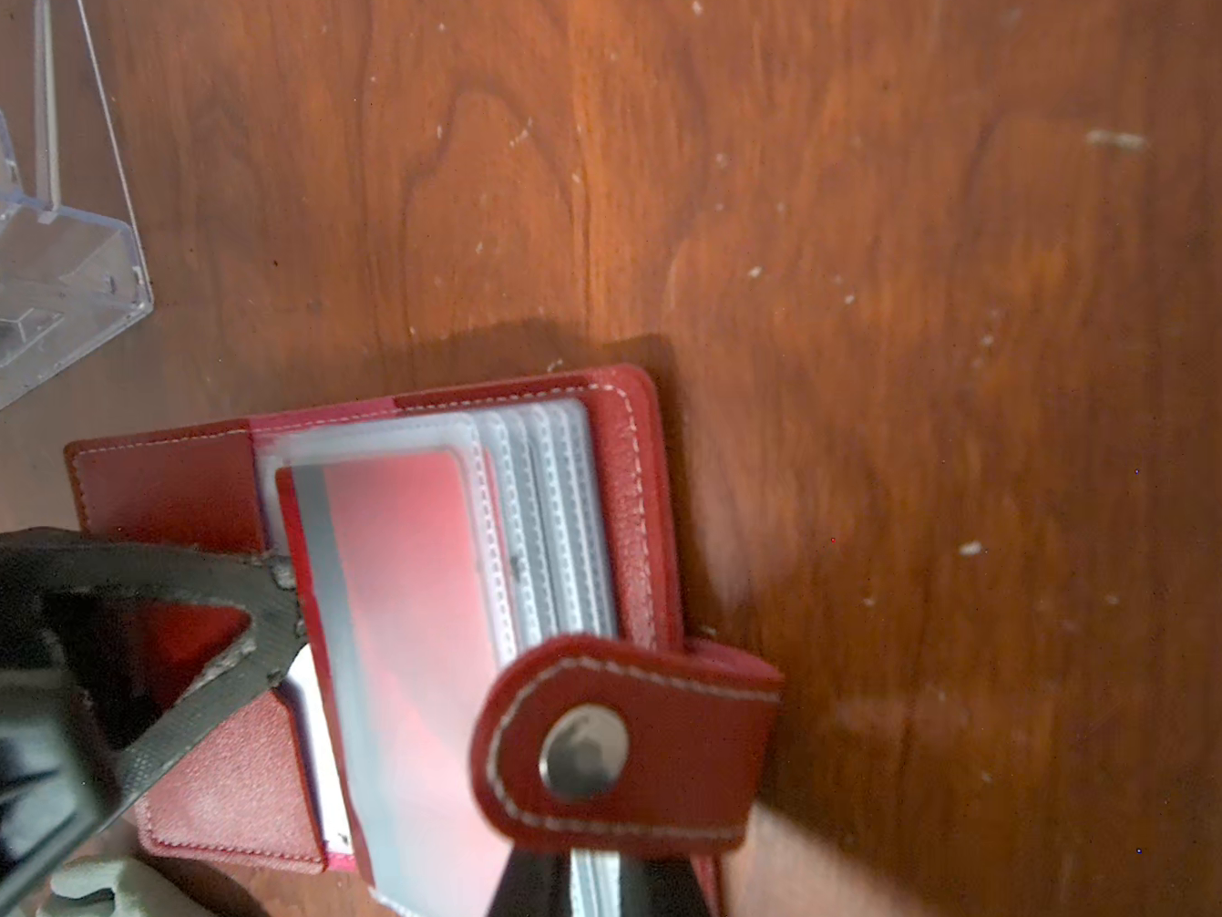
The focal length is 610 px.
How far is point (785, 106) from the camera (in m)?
0.078
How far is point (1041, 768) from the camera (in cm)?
7.4
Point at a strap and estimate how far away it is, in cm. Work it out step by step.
Position in the image: (624, 746)
Edges: (617, 850), (631, 648)
Size in pixels = sqrt((631 - 617)^2 + (850 - 648)^2) = 202 px
Actual size ≈ 2.3 cm
Distance from the camera = focal length * actual size / size in pixels = 610 * 2.3 / 202 = 6.9 cm
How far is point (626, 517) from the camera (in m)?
0.091
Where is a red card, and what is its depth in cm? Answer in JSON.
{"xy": [410, 634], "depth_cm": 10.7}
